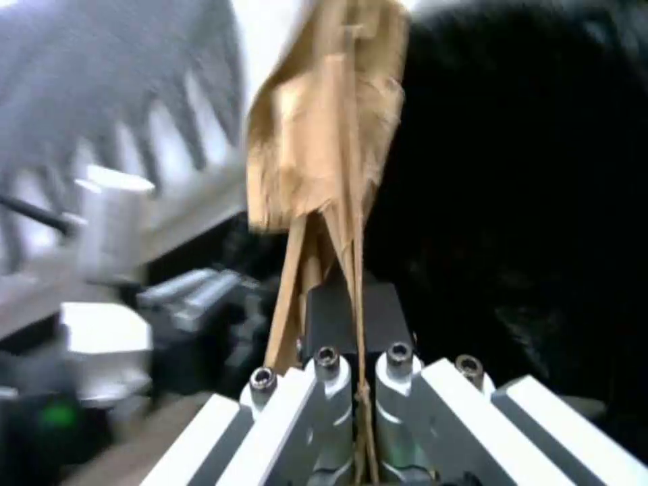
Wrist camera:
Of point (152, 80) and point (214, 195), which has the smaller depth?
point (152, 80)
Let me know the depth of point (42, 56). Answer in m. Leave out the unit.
0.365
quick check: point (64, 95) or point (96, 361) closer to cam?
point (96, 361)
